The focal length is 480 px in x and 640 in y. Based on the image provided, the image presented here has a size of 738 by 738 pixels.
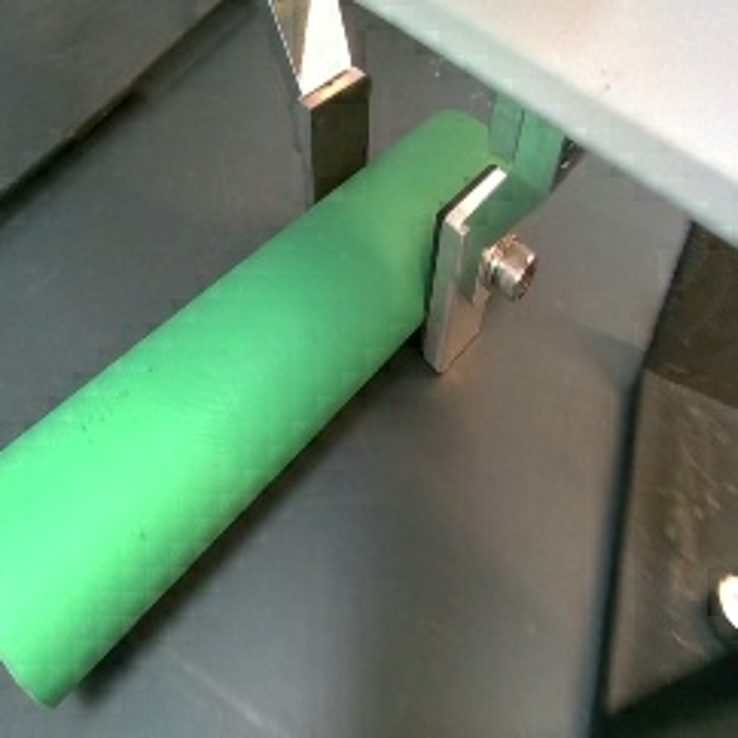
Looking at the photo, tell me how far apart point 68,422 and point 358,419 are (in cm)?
7.0

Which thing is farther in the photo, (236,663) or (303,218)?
(303,218)

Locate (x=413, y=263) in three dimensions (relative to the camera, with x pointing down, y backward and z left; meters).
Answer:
(-0.023, -0.140, -0.013)

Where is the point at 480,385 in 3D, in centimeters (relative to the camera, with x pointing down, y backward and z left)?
(0.4, -13.7, -3.2)

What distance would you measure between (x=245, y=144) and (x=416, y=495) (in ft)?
0.426

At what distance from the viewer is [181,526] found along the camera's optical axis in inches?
4.21

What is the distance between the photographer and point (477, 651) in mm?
104

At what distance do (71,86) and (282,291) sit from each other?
126mm

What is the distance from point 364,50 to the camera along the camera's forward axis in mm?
227

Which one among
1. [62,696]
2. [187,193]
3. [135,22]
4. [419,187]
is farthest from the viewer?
[135,22]

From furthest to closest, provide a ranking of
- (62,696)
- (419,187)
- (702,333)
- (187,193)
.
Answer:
1. (187,193)
2. (419,187)
3. (702,333)
4. (62,696)

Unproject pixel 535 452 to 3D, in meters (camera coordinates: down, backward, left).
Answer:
(0.017, -0.127, -0.044)

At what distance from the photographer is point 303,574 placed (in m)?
0.111

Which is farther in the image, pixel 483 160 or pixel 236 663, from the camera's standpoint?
pixel 483 160

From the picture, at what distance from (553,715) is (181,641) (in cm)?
8.0

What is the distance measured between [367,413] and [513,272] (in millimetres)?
47

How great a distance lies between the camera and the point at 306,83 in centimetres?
14.4

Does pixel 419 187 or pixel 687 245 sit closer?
pixel 687 245

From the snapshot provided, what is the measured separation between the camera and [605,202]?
17.7cm

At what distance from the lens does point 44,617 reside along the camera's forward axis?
0.092 metres

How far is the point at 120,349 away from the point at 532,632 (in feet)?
0.412

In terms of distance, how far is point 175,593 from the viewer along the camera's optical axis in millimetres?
108

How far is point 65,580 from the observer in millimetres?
94
